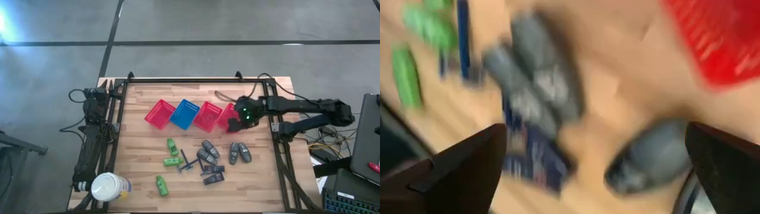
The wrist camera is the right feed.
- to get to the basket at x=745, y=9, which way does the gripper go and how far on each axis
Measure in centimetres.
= 9.4 right; 4.5 up; 8.0 forward
